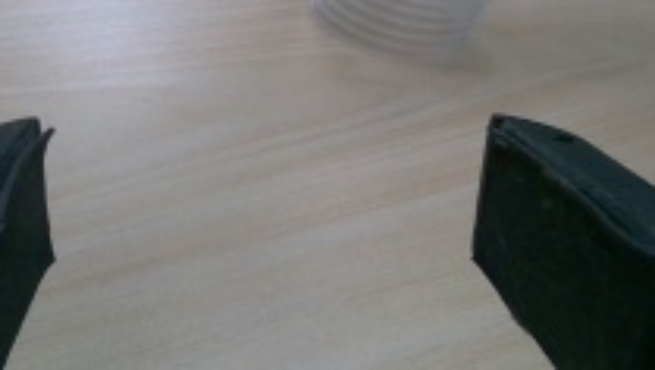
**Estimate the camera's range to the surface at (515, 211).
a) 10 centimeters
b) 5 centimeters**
a

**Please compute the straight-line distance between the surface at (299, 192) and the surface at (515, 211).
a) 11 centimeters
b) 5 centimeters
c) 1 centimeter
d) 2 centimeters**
a

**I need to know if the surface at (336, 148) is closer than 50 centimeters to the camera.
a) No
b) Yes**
b

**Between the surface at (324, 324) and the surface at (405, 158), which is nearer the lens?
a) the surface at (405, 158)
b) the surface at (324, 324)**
b

